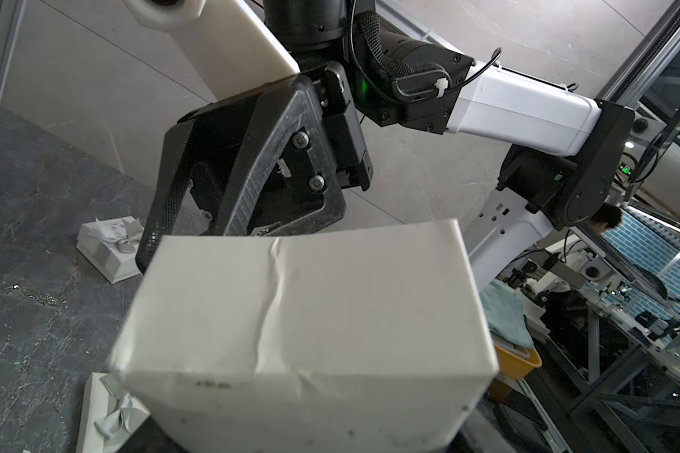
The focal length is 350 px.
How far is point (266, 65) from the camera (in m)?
0.167
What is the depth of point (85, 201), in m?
0.546
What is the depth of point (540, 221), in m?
0.392
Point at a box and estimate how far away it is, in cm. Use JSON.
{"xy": [109, 239], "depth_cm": 44.6}
